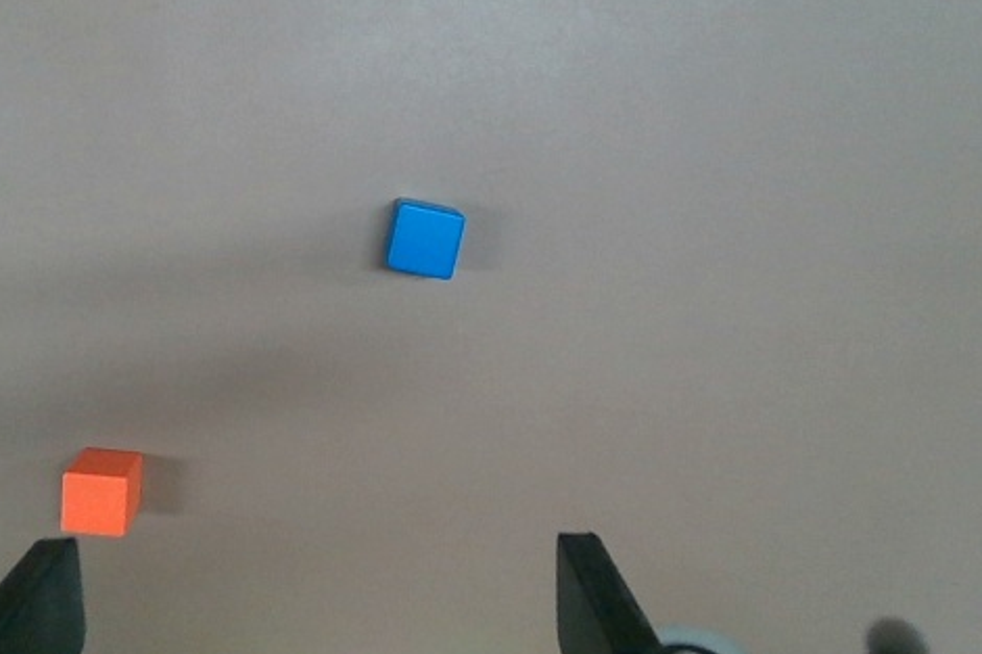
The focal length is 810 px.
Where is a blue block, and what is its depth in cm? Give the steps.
Location: (425, 230)
Endpoints: (418, 275), (432, 205)
Span in the image = √((432 - 418)² + (275 - 205)²) = 71 px
True span ≈ 5.3 cm
Distance = focal length · true span / span in the image = 810 · 5.3 / 71 = 60.5 cm
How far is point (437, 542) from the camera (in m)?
0.69
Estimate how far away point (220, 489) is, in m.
0.68
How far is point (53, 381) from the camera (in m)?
0.66
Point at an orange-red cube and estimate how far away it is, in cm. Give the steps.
Location: (101, 485)
Endpoints: (99, 533), (105, 449)
Span in the image = √((105 - 99)² + (533 - 449)²) = 84 px
True span ≈ 6.5 cm
Distance = focal length · true span / span in the image = 810 · 6.5 / 84 = 62.7 cm
